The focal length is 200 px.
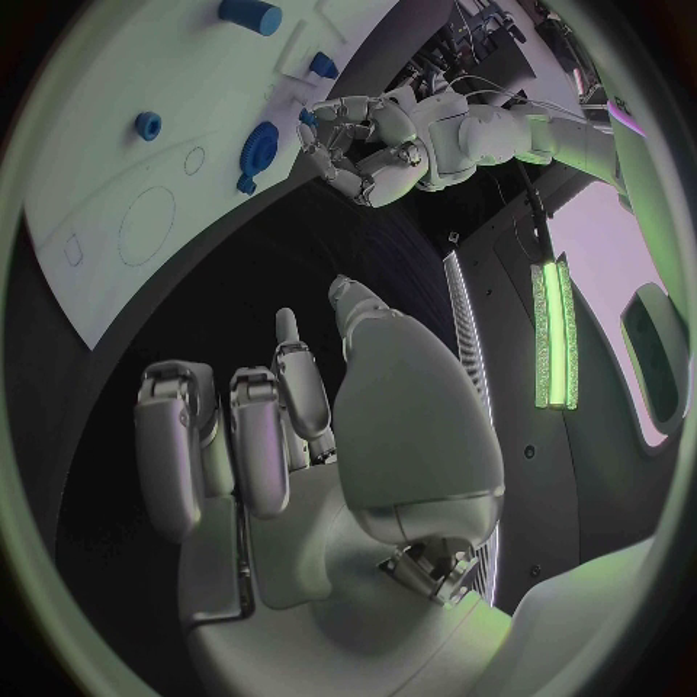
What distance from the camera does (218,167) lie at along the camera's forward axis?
0.487ft

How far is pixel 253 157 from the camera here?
17.2 centimetres

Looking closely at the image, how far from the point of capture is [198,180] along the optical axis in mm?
135

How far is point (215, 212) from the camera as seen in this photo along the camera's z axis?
0.620ft

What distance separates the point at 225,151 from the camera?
14.2 cm

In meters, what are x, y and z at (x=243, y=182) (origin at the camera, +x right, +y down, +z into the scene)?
(-0.124, -0.165, 0.191)

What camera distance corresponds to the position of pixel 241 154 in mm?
165

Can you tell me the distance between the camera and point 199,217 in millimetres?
167

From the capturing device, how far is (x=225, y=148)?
140 mm

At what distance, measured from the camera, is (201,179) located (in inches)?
5.40
